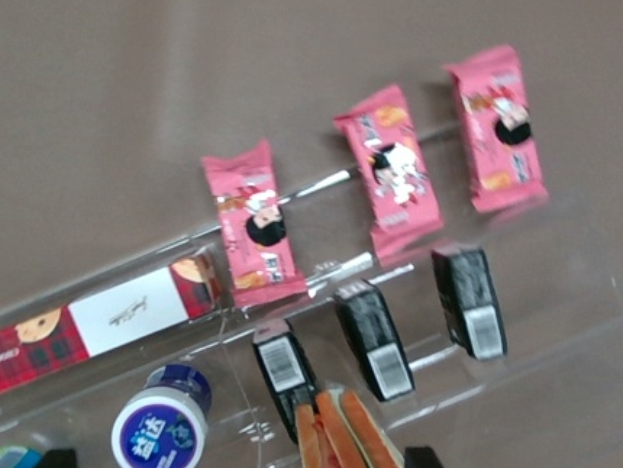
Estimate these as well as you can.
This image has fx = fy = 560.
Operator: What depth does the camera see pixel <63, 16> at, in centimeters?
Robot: 48 centimeters.
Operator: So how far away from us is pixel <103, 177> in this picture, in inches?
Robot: 19 inches.
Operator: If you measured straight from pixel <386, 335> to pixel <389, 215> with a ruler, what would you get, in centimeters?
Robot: 11 centimeters.
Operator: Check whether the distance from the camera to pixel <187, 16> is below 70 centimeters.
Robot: Yes.
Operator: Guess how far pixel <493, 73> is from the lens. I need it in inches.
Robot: 17 inches.
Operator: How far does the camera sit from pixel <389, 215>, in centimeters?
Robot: 43 centimeters.
